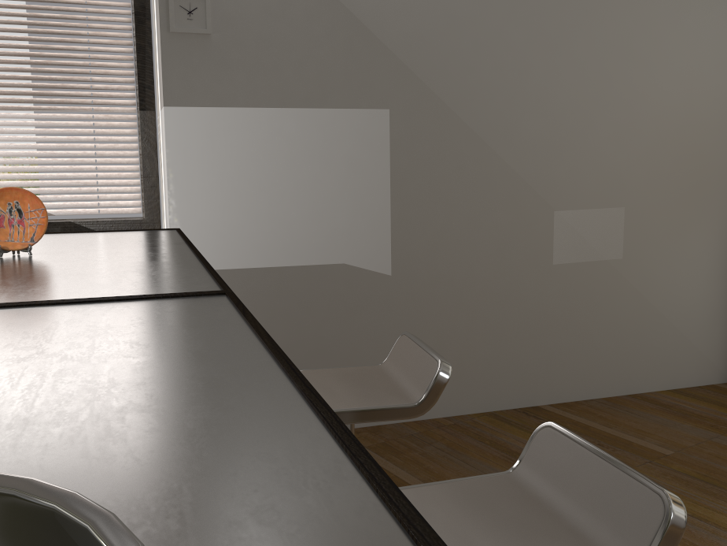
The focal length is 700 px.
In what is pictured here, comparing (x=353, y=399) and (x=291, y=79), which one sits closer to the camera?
(x=353, y=399)

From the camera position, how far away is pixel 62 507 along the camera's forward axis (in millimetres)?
300

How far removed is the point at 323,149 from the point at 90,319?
239 cm

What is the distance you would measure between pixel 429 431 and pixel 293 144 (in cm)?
163

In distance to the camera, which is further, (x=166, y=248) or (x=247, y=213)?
(x=247, y=213)

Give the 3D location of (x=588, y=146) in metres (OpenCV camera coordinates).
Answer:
(1.24, -0.70, 3.90)

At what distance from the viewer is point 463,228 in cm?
373

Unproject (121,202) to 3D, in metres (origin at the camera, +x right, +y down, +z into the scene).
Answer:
(-1.21, -0.35, 3.45)

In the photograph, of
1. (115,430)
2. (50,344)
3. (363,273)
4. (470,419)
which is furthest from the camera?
(470,419)

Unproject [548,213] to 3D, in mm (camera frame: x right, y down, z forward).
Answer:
(1023, -330, 3881)

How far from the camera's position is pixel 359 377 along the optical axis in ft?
6.95

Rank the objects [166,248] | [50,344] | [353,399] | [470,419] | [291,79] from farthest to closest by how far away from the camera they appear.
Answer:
[470,419], [291,79], [166,248], [353,399], [50,344]

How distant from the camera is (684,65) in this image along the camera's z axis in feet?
13.2

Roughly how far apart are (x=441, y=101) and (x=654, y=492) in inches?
107

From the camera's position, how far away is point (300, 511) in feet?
1.67

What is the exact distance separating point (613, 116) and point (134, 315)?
3.40 metres

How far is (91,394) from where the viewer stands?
769 millimetres

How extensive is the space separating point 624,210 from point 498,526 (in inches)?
125

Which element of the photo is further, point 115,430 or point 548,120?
point 548,120

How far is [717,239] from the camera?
14.1 feet

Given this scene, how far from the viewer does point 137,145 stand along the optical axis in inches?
135

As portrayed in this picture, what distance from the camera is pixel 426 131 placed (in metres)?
3.58

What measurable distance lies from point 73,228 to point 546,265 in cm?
250
